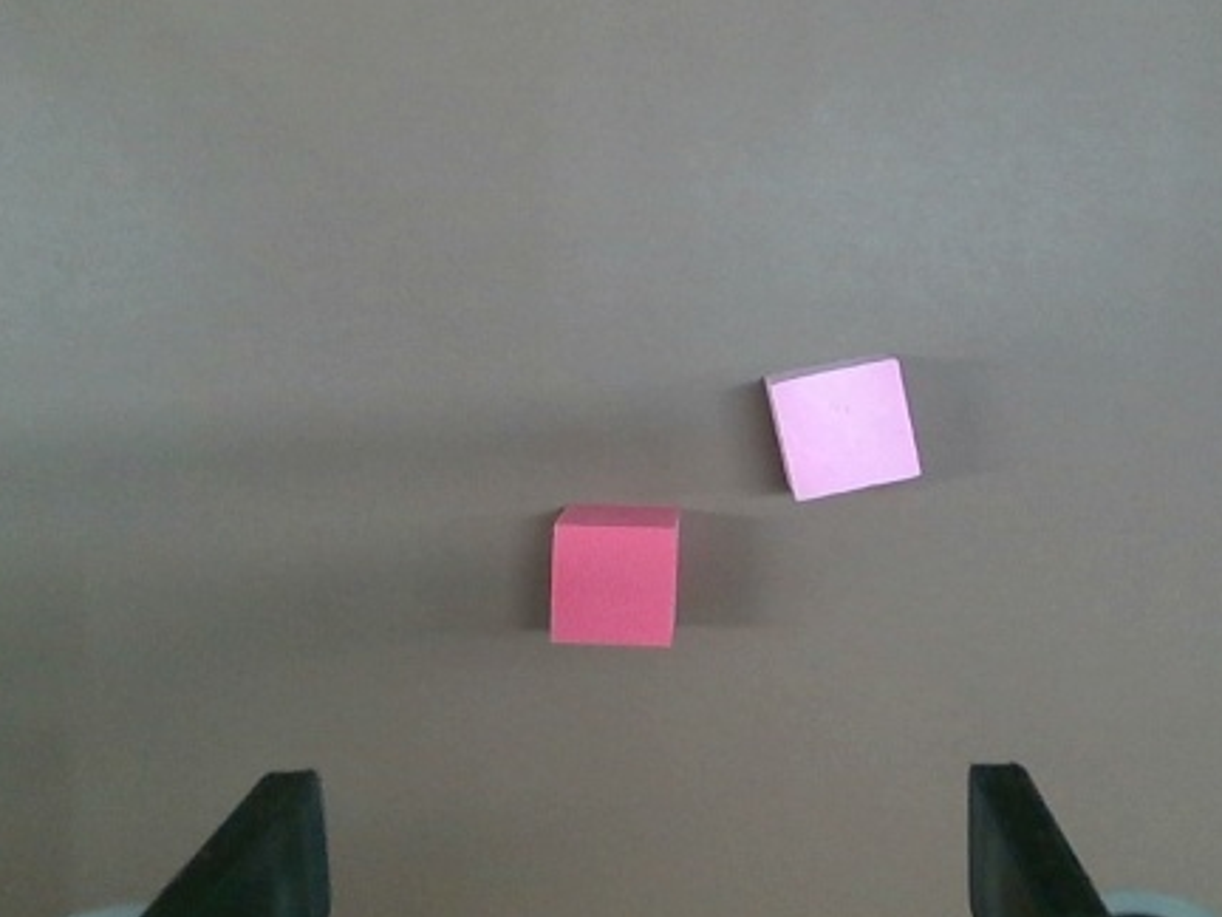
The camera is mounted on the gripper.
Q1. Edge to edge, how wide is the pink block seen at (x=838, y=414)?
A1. about 0.063 metres

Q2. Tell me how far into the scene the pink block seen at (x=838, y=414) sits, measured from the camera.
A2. about 0.530 metres

